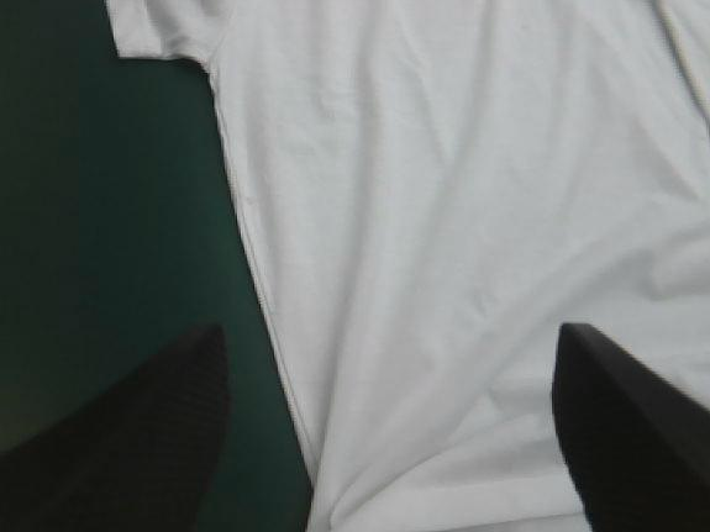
**Looking at the gripper, is the T-shirt @ (494, 210) off to its left or its right?
1: left
2: right**
2

**What is the depth gap between the gripper fingertips and the T-shirt @ (494, 210), along the approach direction only?
1: 160 mm
2: 486 mm
3: 92 mm
4: 279 mm**
4

